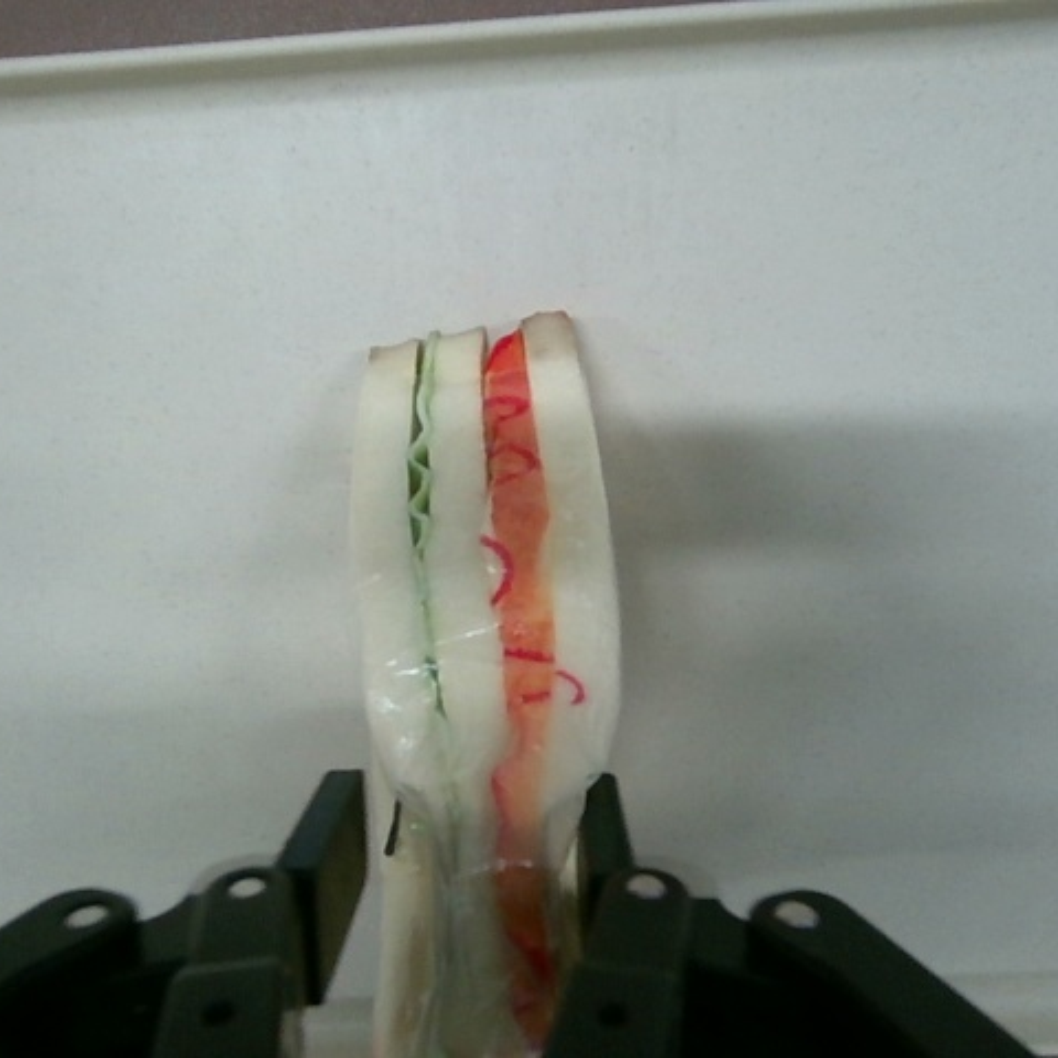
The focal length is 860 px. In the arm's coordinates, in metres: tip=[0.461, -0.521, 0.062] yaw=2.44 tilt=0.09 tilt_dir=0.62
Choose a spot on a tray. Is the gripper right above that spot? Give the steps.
Tray: pixel (891, 265)
Spot straight below the gripper: (473, 814)
Offset right in the image ≈ 0.092 m
Offset up in the image ≈ 0.104 m
Image right, in the arm's axes = (cos(yaw), sin(yaw)) = (cos(2.44), sin(2.44)) = (-0.764, 0.645)
Image up, in the arm's axes = (-sin(yaw), cos(yaw)) = (-0.645, -0.764)
Move = offset right · image right + offset up · image up = 0.092 · (-0.764, 0.645) + 0.104 · (-0.645, -0.764) = (-0.137, -0.020) m
Goal = tip + move = (0.461, -0.521) + (-0.137, -0.020) = (0.324, -0.541) m
Length of the move = √((-0.137)² + (-0.020)²) = 0.138 m
Lined up (within 0.02 m)? 0.138 ≥ 0.02, so no
